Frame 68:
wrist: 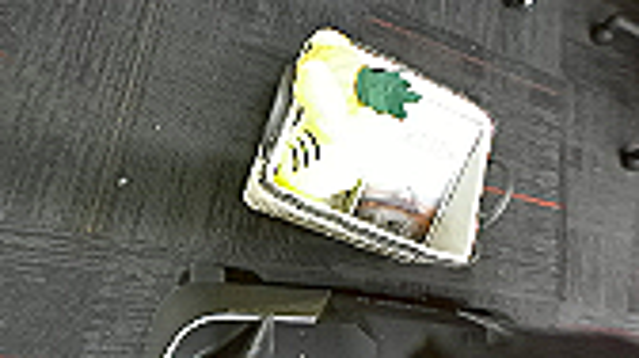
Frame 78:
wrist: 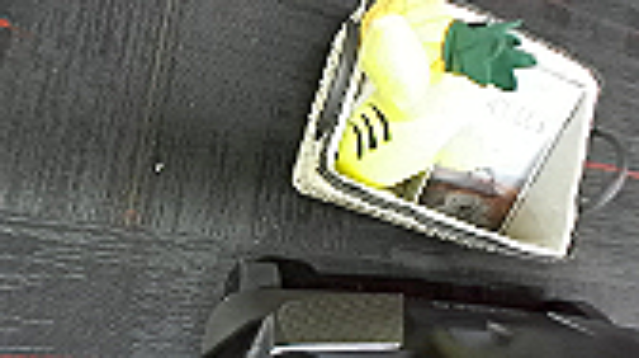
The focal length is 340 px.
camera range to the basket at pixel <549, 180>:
53cm
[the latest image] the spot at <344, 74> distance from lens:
37cm
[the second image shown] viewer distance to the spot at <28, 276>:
46cm
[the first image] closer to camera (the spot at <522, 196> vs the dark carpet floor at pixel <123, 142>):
the dark carpet floor at pixel <123, 142>
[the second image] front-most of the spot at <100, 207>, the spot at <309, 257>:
the spot at <100, 207>
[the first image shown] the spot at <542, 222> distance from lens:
89cm
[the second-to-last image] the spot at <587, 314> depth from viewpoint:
90cm
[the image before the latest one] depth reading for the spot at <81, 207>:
54cm
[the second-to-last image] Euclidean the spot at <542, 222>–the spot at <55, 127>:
108cm
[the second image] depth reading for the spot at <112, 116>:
49cm
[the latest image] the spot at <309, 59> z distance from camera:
57cm
